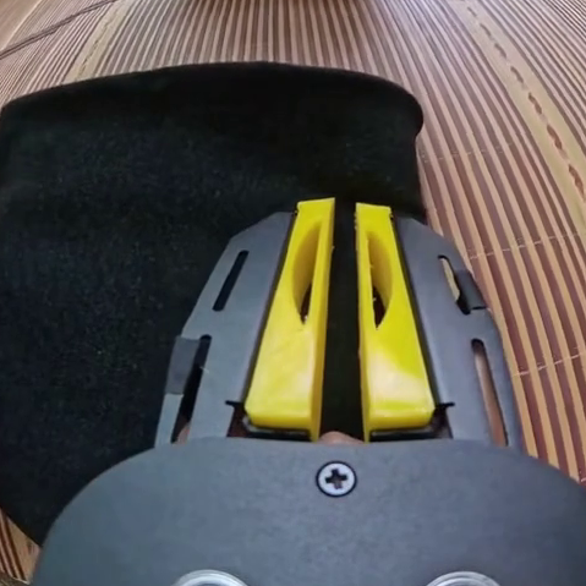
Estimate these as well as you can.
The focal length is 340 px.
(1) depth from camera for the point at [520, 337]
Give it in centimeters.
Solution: 16.7 centimeters.
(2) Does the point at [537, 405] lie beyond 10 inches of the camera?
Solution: No.
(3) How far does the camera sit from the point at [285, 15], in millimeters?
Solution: 278 millimeters.
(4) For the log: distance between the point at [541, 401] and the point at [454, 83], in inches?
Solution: 9.6 inches.
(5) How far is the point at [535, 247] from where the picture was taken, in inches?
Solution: 7.0 inches.
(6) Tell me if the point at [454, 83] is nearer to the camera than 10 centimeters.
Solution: No.
